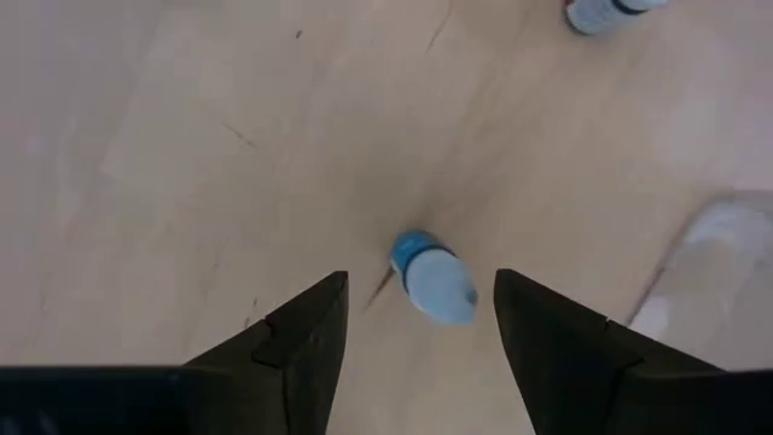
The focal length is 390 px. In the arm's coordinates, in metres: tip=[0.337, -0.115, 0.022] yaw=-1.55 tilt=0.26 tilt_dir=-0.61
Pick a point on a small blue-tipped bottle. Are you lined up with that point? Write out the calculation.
Small blue-tipped bottle: pixel (433, 273)
Going straight down, the gripper lands at: (426, 290)
Gap right in the picture ≈ 0.001 m
Gap up in the picture ≈ 0.006 m
Picture right, in the arm's axes = (cos(yaw), sin(yaw)) = (cos(-1.55), sin(-1.55)) = (0.021, -1.000)
Picture up, in the arm's axes = (-sin(yaw), cos(yaw)) = (1.000, 0.021)
Move = gap right × picture right + gap up × picture up = 0.001 × (0.021, -1.000) + 0.006 × (1.000, 0.021) = (0.006, -0.001) m
New position = tip + move = (0.337, -0.115) + (0.006, -0.001) = (0.343, -0.116) m
Distance to move = √(0.006² + (-0.001)²) = 0.006 m
Lined up (within 0.02 m)? 0.006 < 0.02, so yes
